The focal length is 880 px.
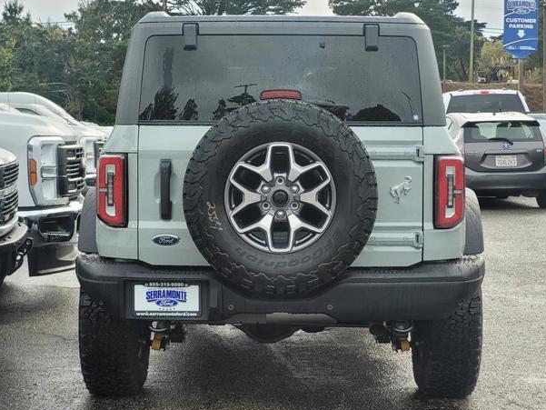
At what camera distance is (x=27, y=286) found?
777 cm

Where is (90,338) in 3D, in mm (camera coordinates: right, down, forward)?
(-917, 670, 4400)

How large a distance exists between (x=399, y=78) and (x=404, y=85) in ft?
0.13

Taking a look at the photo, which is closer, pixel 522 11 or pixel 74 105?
pixel 522 11

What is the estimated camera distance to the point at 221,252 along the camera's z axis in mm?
3819

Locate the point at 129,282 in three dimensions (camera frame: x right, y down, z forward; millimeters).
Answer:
(-674, 363, 4118)

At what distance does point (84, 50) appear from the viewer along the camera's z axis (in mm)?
57584

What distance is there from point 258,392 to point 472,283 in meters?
1.35

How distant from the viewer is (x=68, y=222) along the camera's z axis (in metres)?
6.90

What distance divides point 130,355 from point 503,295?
401 centimetres

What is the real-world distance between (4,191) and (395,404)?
286 centimetres

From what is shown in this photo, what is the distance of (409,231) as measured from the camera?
4156 millimetres

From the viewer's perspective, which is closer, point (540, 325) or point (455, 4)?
point (540, 325)

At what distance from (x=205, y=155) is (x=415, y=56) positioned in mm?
1199

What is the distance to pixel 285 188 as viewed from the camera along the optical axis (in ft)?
12.7

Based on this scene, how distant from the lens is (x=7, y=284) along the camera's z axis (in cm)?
786

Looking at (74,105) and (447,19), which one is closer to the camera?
(74,105)

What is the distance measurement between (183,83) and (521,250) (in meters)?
6.59

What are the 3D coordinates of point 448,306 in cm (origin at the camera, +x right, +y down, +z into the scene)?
(82, 47, 408)

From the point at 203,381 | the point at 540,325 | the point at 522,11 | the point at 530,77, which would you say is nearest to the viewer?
the point at 203,381

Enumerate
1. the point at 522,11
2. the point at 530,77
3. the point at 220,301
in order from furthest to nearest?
the point at 530,77 → the point at 522,11 → the point at 220,301

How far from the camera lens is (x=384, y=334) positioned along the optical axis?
446 centimetres

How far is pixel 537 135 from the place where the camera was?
13402 millimetres
